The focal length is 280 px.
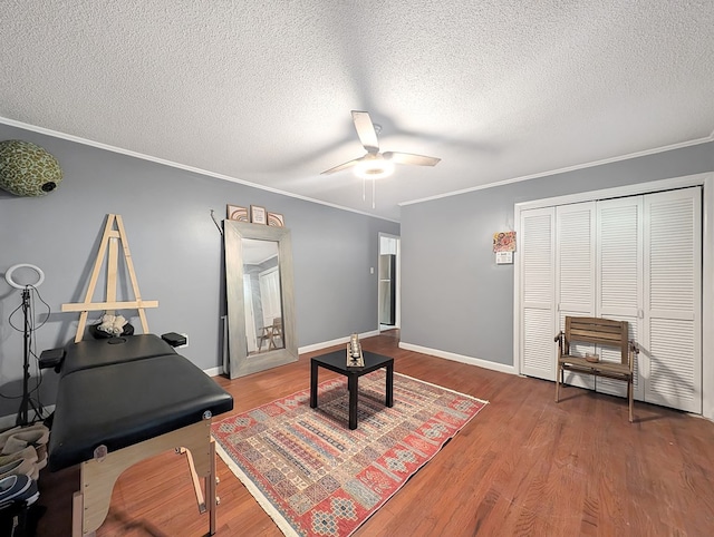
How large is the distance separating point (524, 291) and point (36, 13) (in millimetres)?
4357

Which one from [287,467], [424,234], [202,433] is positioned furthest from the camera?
[424,234]

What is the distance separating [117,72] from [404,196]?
11.1ft

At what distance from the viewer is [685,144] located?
98.5 inches

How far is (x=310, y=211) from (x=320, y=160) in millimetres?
1519

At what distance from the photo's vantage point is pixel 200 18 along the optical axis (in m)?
1.31

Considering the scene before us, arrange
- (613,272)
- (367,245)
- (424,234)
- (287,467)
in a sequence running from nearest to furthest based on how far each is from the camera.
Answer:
(287,467)
(613,272)
(424,234)
(367,245)

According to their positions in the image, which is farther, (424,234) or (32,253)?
(424,234)

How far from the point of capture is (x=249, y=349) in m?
3.53

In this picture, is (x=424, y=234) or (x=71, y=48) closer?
(x=71, y=48)

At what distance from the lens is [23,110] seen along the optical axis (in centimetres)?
207

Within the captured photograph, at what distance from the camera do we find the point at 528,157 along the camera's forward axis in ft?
9.26

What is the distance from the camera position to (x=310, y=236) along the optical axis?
4.43 m

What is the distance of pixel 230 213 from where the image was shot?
351 centimetres

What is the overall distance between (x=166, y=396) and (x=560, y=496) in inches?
86.9

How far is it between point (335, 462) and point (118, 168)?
328 centimetres

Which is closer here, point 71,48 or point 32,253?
point 71,48

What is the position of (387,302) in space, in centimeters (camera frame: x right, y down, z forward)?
(71, 79, 647)

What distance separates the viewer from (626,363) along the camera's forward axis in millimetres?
2619

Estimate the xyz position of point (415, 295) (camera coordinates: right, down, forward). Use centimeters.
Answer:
(94, 44, 446)

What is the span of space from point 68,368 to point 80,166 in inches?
74.1

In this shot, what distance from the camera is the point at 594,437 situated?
215 centimetres

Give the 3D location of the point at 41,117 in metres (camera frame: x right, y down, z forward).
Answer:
(-2.44, -1.17, 2.16)
